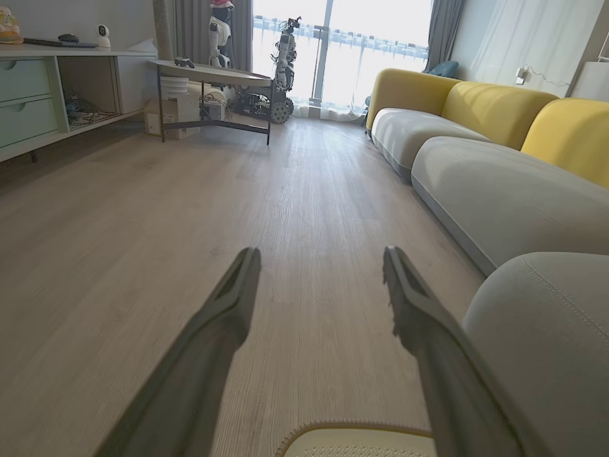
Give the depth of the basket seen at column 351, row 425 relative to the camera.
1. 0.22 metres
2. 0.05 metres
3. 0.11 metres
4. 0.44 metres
4
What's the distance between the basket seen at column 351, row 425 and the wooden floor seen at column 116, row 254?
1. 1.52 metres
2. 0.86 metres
2
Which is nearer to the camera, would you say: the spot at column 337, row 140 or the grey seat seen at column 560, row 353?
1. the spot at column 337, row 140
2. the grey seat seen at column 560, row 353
2
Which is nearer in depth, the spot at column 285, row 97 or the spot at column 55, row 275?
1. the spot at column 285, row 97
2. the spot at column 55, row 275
2
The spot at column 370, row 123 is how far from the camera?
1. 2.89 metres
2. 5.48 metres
1
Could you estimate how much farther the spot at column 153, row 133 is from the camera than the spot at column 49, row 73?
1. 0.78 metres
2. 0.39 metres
1
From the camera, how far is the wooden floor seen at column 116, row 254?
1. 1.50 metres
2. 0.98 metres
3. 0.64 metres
2
